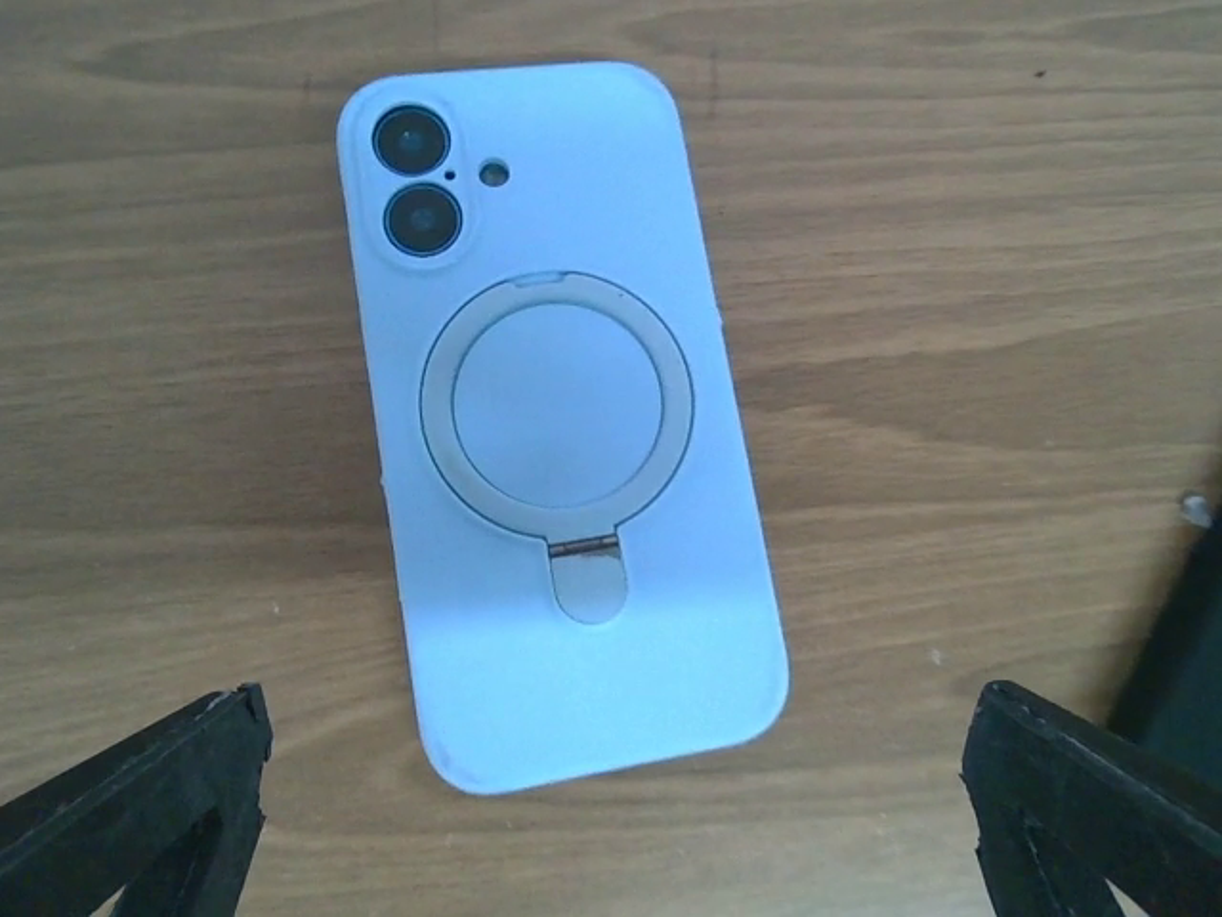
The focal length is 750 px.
Query: longest dimension the phone located at (592,616)
Report lengths in millimetres. Digits only.
Result: 150
Query: How wide must the gripper open to fit around the phone located at (592,616)? Report lengths in millimetres. Digits only.
Result: 74
Query: Say the depth of the phone located at (592,616). Report lengths in millimetres. Digits only.
Result: 150
